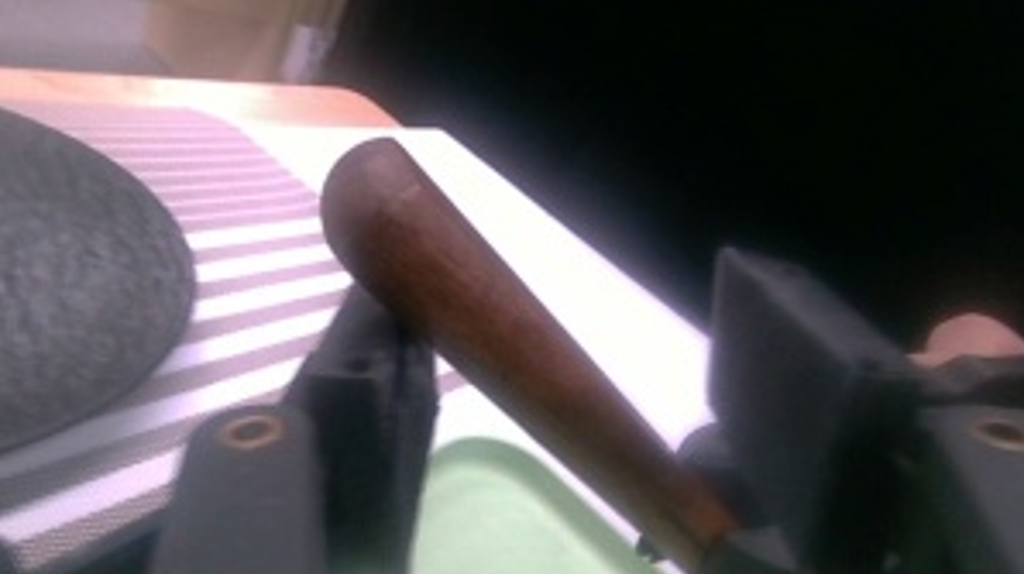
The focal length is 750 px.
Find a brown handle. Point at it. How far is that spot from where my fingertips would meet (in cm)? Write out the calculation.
Where the fingertips would meet: pixel (569, 342), depth ≈ 11.2 cm
Brown handle: pixel (414, 252), depth ≈ 8.9 cm
Ahead = object depth − fingertip depth = 8.9 − 11.2 = -2.3 cm
Right of the fingertips ≈ -2.1 cm
Down from the fingertips ≈ -1.2 cm
Straight-line distance = √(ahead² + right² + down²) = √((-2.3)² + (-2.1)² + (-1.2)²) = 3.3 cm
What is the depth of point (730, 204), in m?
1.09
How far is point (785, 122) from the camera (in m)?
1.03
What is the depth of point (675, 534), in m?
0.10
